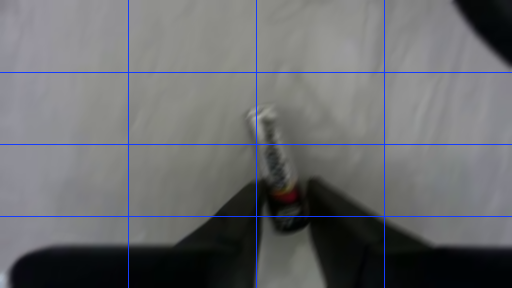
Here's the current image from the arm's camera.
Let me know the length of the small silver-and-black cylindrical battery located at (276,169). 0.047 metres
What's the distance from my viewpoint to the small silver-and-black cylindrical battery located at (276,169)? 0.092 metres
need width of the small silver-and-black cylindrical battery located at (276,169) 0.012 metres
